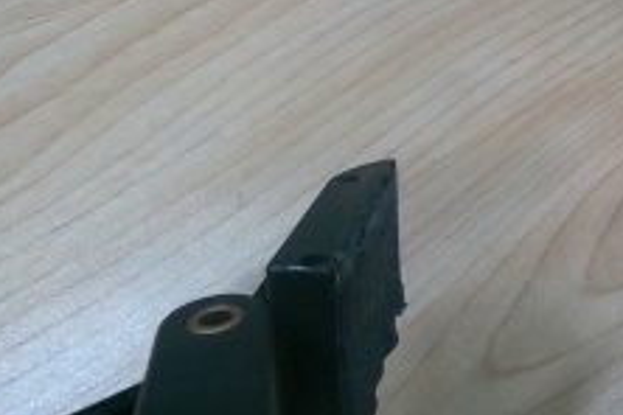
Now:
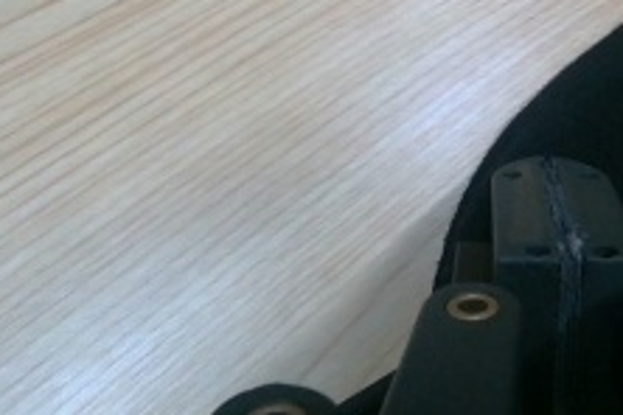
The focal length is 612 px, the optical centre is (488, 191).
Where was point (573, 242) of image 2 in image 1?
on the gripper
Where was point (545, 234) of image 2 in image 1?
on the gripper
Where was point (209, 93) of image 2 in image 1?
out of view
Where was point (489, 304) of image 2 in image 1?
on the gripper
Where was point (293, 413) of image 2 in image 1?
on the gripper
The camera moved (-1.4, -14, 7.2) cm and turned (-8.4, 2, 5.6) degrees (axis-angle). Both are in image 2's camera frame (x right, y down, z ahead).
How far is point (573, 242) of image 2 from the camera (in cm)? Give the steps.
Same point in image 1: it moves with the camera, so can't triangulate
Depth by eye ~ 7.9 cm
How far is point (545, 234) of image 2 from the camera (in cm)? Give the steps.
Same point in image 1: it moves with the camera, so can't triangulate
Depth by eye ~ 8.0 cm
